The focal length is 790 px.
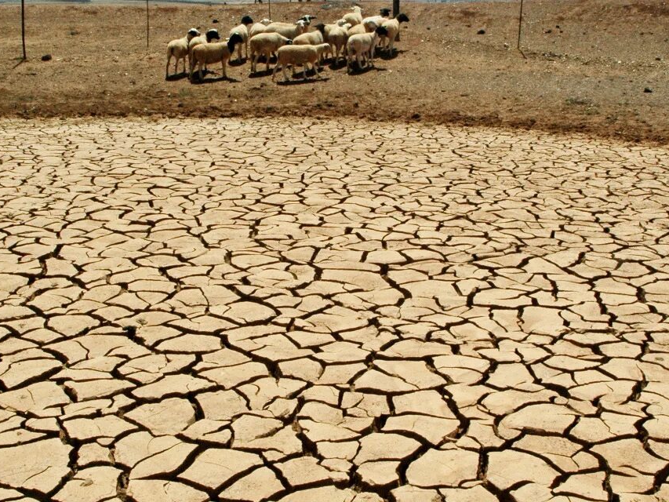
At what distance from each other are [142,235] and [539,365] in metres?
3.83

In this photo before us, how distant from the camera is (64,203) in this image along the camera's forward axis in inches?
316

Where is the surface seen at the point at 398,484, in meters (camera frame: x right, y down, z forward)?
(0.30, 1.09, 3.71)

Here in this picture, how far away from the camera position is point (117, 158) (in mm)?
9970

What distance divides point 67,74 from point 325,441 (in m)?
14.5

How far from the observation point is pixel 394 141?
11.3 m

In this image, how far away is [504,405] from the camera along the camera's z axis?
4.39 meters

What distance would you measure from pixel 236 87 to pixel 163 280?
393 inches

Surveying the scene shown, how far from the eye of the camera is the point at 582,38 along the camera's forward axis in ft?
68.1

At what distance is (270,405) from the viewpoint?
4366 millimetres

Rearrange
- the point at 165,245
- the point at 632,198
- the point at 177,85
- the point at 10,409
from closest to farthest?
the point at 10,409 < the point at 165,245 < the point at 632,198 < the point at 177,85

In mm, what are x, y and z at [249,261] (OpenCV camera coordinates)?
(-705, 87, 6532)

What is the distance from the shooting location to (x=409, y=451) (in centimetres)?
398

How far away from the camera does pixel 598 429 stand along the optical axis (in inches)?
164

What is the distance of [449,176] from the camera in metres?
9.32

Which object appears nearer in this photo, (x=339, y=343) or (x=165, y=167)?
(x=339, y=343)

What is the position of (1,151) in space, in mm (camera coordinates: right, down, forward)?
(-4368, -1300, 10324)

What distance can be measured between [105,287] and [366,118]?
25.8 feet

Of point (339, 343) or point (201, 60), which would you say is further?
point (201, 60)

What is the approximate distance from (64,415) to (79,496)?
74 centimetres

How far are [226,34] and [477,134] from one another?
429 inches

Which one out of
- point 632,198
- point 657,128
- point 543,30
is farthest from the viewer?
point 543,30
